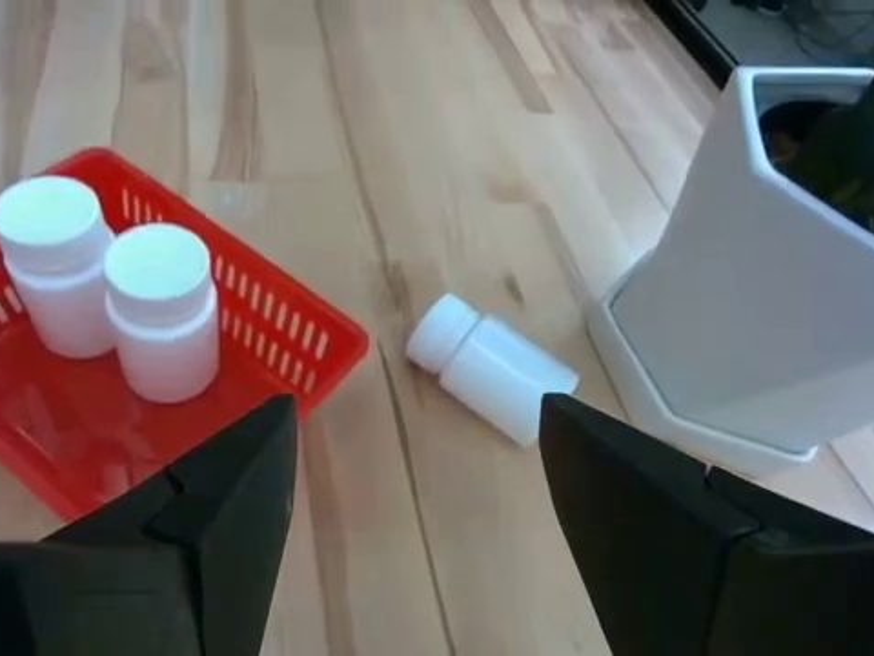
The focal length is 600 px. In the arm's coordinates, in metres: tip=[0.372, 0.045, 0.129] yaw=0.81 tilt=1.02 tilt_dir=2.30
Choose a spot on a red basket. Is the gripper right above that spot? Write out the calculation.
Red basket: pixel (50, 409)
Going straight down, the gripper lands at: (356, 603)
Gap right in the image ≈ -0.129 m
Gap up in the image ≈ 0.067 m
Image right, in the arm's axes = (cos(yaw), sin(yaw)) = (cos(0.81), sin(0.81)) = (0.689, 0.724)
Image up, in the arm's axes = (-sin(yaw), cos(yaw)) = (-0.724, 0.689)
Move = gap right × image right + gap up × image up = -0.129 × (0.689, 0.724) + 0.067 × (-0.724, 0.689) = (-0.137, -0.047) m
Target = tip + move = (0.372, 0.045) + (-0.137, -0.047) = (0.235, -0.002) m
Distance to move = √((-0.137)² + (-0.047)²) = 0.145 m
Lined up (within 0.02 m)? 0.145 ≥ 0.02, so no
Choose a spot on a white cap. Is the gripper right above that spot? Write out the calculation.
White cap: pixel (159, 283)
Going straight down, the gripper lands at: (356, 603)
Gap right in the image ≈ -0.077 m
Gap up in the image ≈ 0.081 m
Image right, in the arm's axes = (cos(yaw), sin(yaw)) = (cos(0.81), sin(0.81)) = (0.689, 0.724)
Image up, in the arm's axes = (-sin(yaw), cos(yaw)) = (-0.724, 0.689)
Move = gap right × image right + gap up × image up = -0.077 × (0.689, 0.724) + 0.081 × (-0.724, 0.689) = (-0.112, 0.000) m
Target = tip + move = (0.372, 0.045) + (-0.112, 0.000) = (0.260, 0.045) m
Distance to move = √((-0.112)² + 0.000²) = 0.112 m
Lined up (within 0.02 m)? 0.112 ≥ 0.02, so no
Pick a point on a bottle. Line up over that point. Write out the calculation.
Bottle: pixel (55, 235)
Going straight down, the gripper lands at: (356, 603)
Gap right in the image ≈ -0.116 m
Gap up in the image ≈ 0.097 m
Image right, in the arm's axes = (cos(yaw), sin(yaw)) = (cos(0.81), sin(0.81)) = (0.689, 0.724)
Image up, in the arm's axes = (-sin(yaw), cos(yaw)) = (-0.724, 0.689)
Move = gap right × image right + gap up × image up = -0.116 × (0.689, 0.724) + 0.097 × (-0.724, 0.689) = (-0.150, -0.017) m
Target = tip + move = (0.372, 0.045) + (-0.150, -0.017) = (0.222, 0.028) m
Distance to move = √((-0.150)² + (-0.017)²) = 0.151 m
Already lined up (within 0.02 m)? 0.151 ≥ 0.02, so no
